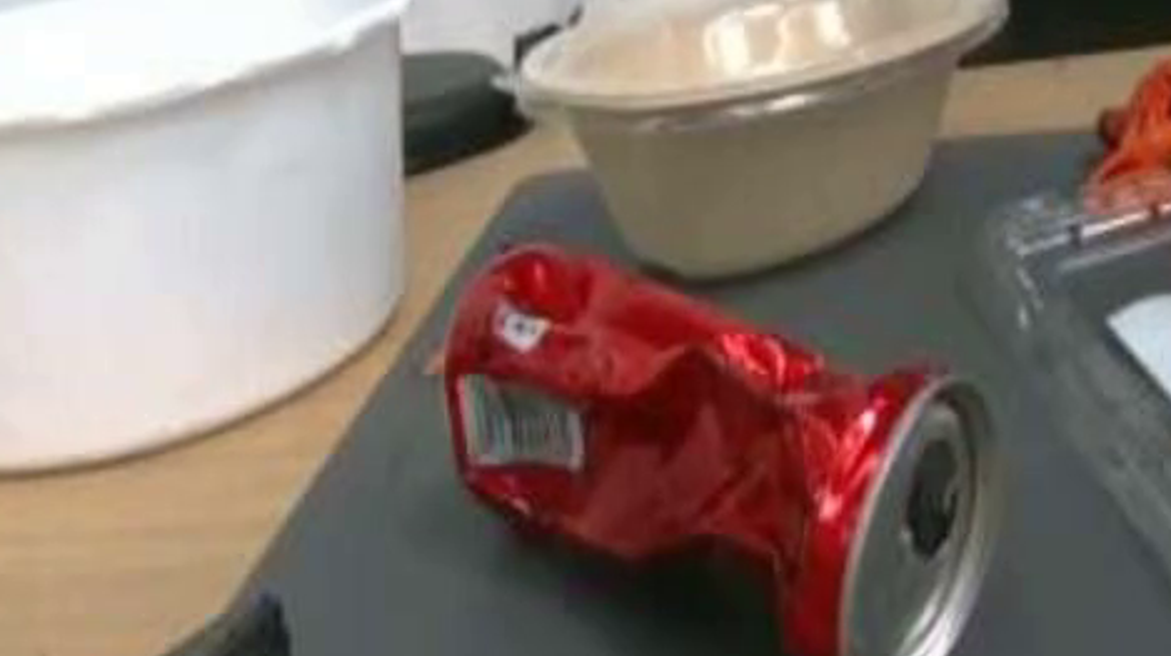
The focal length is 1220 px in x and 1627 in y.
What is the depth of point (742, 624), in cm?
26.9
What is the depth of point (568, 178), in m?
0.58
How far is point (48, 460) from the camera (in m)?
0.38
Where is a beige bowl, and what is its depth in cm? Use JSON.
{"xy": [745, 103], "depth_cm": 38.9}
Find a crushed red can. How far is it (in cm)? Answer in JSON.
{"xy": [630, 420], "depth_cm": 26.5}
